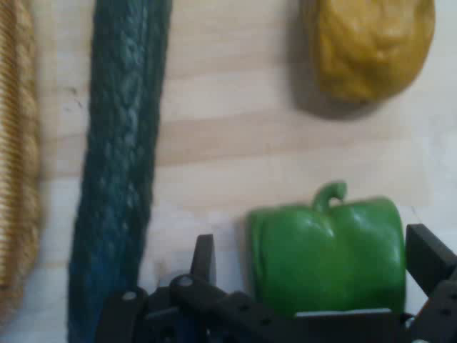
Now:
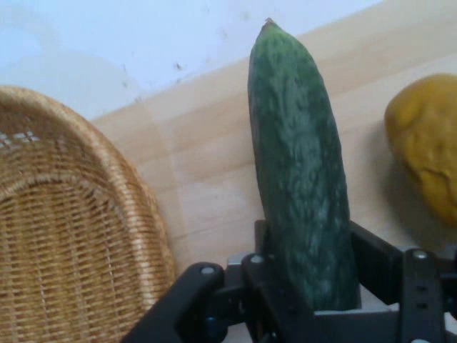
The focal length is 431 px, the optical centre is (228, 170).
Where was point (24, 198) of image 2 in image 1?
out of view
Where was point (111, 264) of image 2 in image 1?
out of view
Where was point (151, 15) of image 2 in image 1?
out of view
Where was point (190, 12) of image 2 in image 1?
out of view
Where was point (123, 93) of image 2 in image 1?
out of view
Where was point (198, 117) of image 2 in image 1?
out of view
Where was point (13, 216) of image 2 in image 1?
out of view
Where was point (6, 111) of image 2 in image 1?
out of view
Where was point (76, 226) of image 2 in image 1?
out of view
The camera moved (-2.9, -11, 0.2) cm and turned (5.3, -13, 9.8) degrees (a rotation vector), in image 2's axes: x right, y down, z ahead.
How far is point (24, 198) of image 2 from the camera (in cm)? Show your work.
Same point in image 1: out of view, so can't triangulate
Estimated depth ~ 32.2 cm
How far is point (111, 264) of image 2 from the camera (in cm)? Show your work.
Same point in image 1: out of view, so can't triangulate
Estimated depth ~ 29.1 cm
